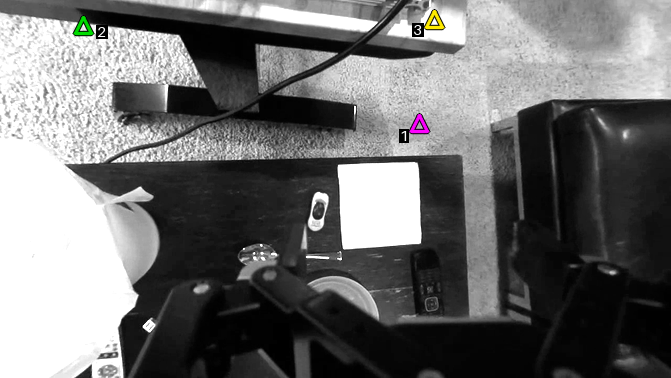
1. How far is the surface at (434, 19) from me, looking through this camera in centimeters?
46.7 cm.
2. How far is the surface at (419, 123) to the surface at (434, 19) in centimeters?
75.6 cm.
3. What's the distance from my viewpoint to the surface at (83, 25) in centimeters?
105.4 cm.
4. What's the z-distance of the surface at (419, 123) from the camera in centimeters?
121.0 cm.
